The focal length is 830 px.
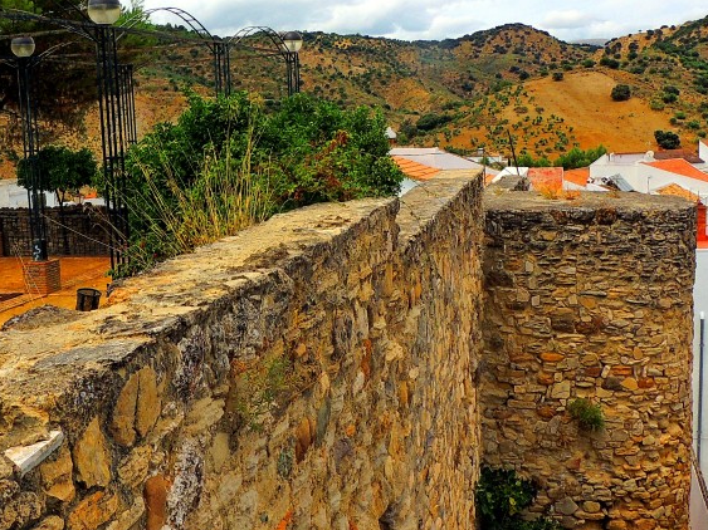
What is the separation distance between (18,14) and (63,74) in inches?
329

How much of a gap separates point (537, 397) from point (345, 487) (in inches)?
227

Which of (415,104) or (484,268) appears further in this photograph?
(415,104)

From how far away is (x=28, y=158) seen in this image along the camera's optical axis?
12043 mm

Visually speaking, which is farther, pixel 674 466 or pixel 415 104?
pixel 415 104

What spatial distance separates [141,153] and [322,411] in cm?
455

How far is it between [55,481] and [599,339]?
753 cm

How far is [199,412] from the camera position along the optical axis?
194cm

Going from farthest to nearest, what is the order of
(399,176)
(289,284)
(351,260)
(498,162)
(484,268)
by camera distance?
(498,162) → (484,268) → (399,176) → (351,260) → (289,284)

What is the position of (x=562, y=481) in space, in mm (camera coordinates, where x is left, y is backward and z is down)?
(-2069, -8625, 2166)

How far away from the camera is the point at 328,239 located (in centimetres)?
283

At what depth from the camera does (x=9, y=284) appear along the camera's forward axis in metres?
11.1

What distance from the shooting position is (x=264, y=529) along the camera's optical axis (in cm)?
232

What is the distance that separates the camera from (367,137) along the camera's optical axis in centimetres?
635

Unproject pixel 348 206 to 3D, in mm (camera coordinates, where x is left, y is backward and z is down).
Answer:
(26, -3759, -265)

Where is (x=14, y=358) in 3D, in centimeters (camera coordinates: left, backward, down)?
(73, -174, 20)

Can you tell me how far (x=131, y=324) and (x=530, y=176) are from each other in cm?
1517

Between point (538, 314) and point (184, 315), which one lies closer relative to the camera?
point (184, 315)

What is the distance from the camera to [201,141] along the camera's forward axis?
677cm

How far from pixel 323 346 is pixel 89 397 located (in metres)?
1.30

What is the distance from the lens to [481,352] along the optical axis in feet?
26.8

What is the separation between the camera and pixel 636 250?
26.9ft

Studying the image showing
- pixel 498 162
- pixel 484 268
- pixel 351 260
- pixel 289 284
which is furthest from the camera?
pixel 498 162
